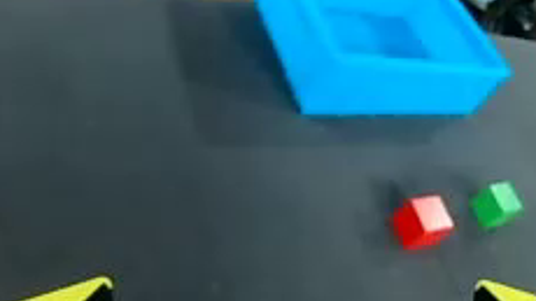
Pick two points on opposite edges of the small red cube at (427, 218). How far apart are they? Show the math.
Physical size ≈ 4.3 cm
Endpoints: (396, 234), (446, 209)
Apparent size = √((446 − 396)² + (234 − 209)²) = 56 px
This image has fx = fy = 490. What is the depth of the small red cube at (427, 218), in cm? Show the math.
Distance from the camera = focal length × physical size ÷ apparent size = 490 × 4.3 ÷ 56 = 37.6 cm
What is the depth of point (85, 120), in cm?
31.5
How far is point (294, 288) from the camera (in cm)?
29.9
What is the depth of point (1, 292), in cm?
21.4
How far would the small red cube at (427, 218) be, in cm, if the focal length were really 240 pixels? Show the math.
Distance from the camera = focal length × physical size ÷ apparent size = 240 × 4.3 ÷ 56 = 18.4 cm
